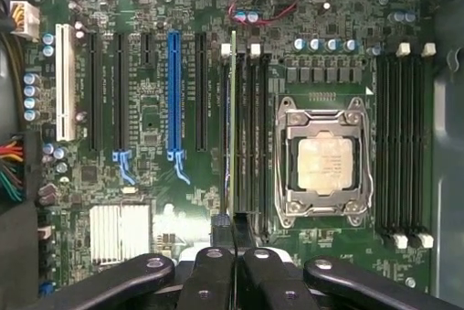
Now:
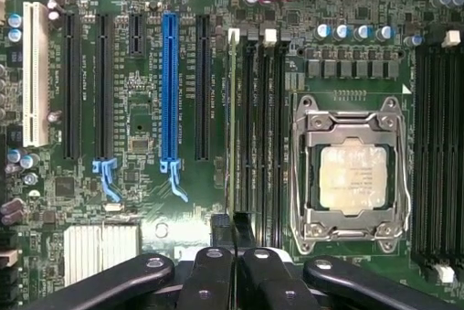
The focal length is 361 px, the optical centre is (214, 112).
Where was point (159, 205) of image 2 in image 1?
[166, 188]
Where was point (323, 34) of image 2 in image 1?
[299, 46]
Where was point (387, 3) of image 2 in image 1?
[352, 20]
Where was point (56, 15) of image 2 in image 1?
[81, 34]
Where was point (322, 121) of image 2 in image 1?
[299, 118]
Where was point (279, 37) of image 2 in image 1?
[262, 50]
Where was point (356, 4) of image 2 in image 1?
[326, 21]
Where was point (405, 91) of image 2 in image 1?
[368, 93]
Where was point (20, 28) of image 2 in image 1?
[53, 45]
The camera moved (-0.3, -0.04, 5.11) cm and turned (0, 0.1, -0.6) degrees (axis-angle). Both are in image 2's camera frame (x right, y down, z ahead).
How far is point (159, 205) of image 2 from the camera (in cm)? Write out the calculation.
Match in image 1: (166, 188)
Lens distortion: small
Without the rotation = (166, 188) rotated by (0, -0.1, 0.6) degrees = (165, 188)
Disparity in y = 188 − 205 = -17 px
Pixels from centre = 188 − 112 = 76 px
Depth = (focal length × move down − pixels from centre × move ahead) / disparity = (361 × (-0.04) − 76 × 5.11) / (-17) = (-14.44 − 388.36) / (-17) = -402.8 / (-17) = 23.7 cm
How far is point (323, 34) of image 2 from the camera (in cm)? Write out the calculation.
Match in image 1: (299, 46)
Lens distortion: small
Without the rotation = (299, 46) rotated by (0, -0.1, 0.6) degrees = (299, 47)
Disparity in x = 299 − 323 = -24 px
Pixels from centre = 299 − 214 = 85 px
Depth = (focal length × move right − pixels from centre × move ahead) / disparity = (361 × (-0.3) − 85 × 5.11) / (-24) = (-108.3 − 434.35) / (-24) = -542.65 / (-24) = 22.6 cm
